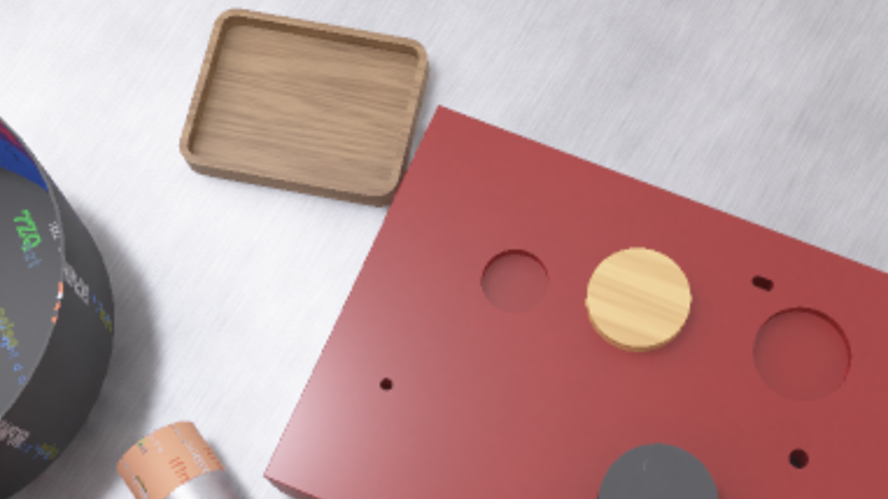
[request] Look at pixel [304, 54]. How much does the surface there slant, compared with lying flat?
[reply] roughly 0 deg
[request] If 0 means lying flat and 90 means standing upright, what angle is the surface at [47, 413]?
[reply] roughly 87 deg
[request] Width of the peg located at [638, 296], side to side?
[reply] roughly 4 centimeters
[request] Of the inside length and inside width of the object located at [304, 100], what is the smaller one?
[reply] roughly 7 centimeters
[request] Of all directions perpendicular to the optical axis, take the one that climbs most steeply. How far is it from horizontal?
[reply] roughly 21 deg
